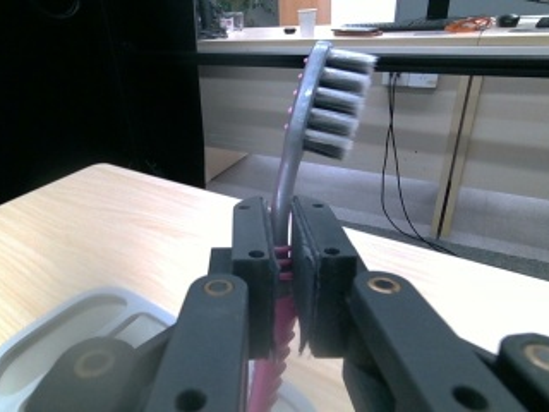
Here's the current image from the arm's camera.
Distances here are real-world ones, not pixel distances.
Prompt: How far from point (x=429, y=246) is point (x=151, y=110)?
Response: Around 1.239 m.

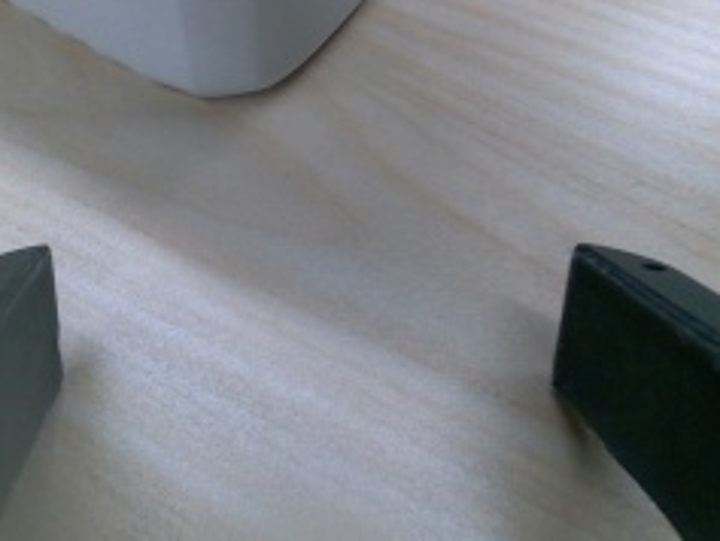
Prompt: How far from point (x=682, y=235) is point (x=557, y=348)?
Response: Around 0.036 m.

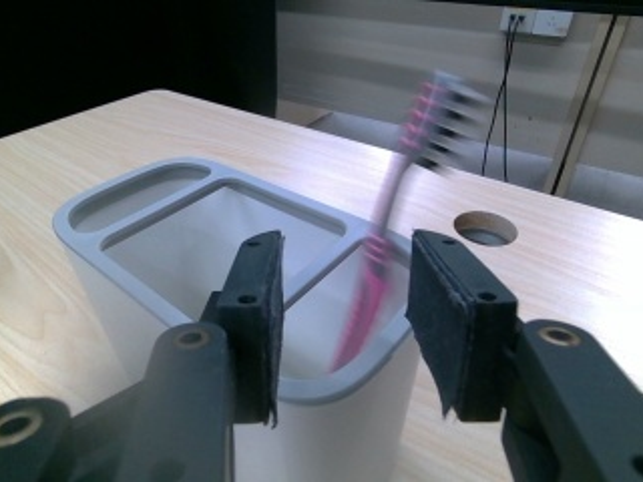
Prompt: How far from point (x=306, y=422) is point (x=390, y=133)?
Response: Around 1.654 m.

